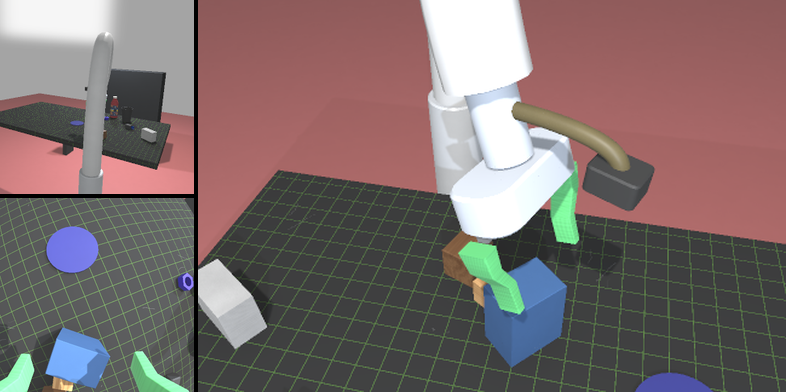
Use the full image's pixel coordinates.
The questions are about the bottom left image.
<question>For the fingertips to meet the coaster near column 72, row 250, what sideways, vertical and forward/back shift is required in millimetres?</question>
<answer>left 15 millimeters, up 101 millimeters and forward 159 millimeters</answer>
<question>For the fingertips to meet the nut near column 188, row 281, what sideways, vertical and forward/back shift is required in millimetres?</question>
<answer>right 230 millimeters, up 59 millimeters and forward 152 millimeters</answer>
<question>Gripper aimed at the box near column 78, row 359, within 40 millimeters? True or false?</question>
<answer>true</answer>
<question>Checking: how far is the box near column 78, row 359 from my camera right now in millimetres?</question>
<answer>157 millimeters</answer>
